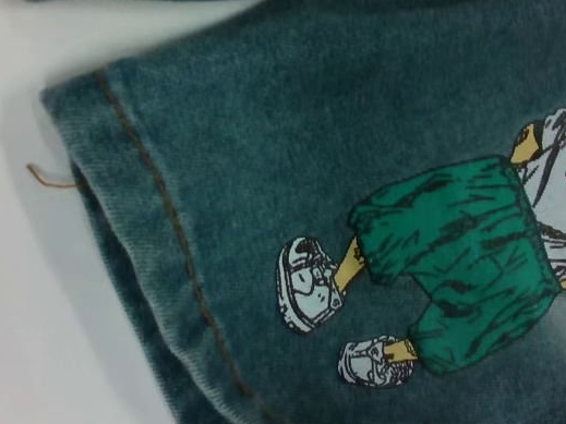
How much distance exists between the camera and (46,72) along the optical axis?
0.530ft

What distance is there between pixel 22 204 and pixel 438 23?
0.410 feet

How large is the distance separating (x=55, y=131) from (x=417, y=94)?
10.3 cm

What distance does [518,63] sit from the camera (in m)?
0.210

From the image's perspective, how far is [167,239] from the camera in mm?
165

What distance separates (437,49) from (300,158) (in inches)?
2.06

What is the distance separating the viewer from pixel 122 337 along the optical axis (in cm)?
16.4

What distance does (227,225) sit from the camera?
17.4 centimetres

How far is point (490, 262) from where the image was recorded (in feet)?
0.657

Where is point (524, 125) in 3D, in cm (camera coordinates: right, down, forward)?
(7.5, -2.7, 21.4)

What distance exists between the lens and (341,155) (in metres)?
0.190

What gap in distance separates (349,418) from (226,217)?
6.5cm

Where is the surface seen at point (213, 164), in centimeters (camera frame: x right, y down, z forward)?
(-1.8, -1.3, 17.3)

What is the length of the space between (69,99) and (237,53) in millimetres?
44

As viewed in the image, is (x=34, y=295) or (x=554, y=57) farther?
(x=554, y=57)

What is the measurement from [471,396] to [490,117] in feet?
0.276

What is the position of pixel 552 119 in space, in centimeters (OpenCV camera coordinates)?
(8.5, -2.9, 21.8)

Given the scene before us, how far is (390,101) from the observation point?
0.639 feet

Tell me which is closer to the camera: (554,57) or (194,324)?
(194,324)

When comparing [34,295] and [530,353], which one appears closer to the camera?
[34,295]

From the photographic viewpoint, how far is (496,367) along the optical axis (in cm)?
20.0
